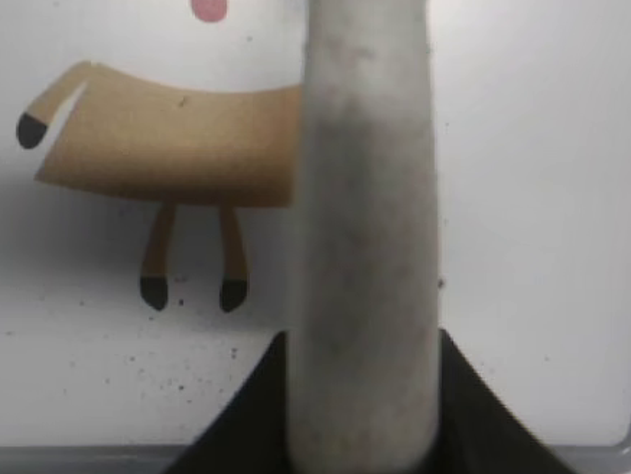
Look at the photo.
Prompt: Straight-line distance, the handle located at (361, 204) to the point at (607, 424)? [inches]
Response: Around 4.5 inches.

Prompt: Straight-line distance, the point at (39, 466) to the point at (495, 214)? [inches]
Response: Around 4.4 inches.

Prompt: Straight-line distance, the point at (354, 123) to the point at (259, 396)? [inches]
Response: Around 1.6 inches.

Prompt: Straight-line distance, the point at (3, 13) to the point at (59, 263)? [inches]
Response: Around 1.9 inches.

